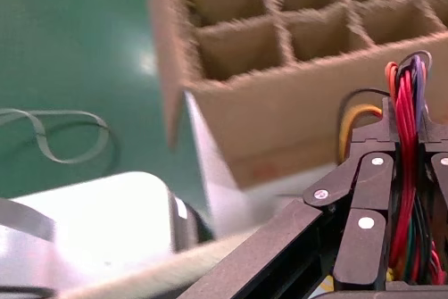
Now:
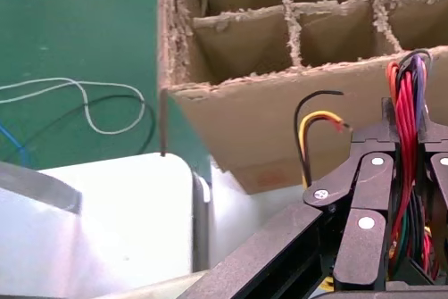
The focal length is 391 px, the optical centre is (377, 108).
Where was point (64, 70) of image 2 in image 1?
[17, 101]
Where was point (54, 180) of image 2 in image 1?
[25, 207]
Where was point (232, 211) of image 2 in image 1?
[227, 203]
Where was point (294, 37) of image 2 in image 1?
[285, 40]
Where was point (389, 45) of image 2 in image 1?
[363, 42]
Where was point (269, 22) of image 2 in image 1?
[260, 30]
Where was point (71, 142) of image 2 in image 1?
[27, 175]
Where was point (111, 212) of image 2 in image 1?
[87, 235]
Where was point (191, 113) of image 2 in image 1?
[206, 106]
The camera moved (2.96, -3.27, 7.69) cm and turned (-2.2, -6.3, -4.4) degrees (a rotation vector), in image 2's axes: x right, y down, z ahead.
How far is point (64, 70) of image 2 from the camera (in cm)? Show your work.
Match in image 1: (17, 101)
Lens distortion: too large to triangulate
Depth by eye ≈ 144.7 cm
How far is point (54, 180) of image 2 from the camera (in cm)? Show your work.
Match in image 1: (25, 207)
Lens distortion: too large to triangulate
Depth by eye ≈ 82.4 cm
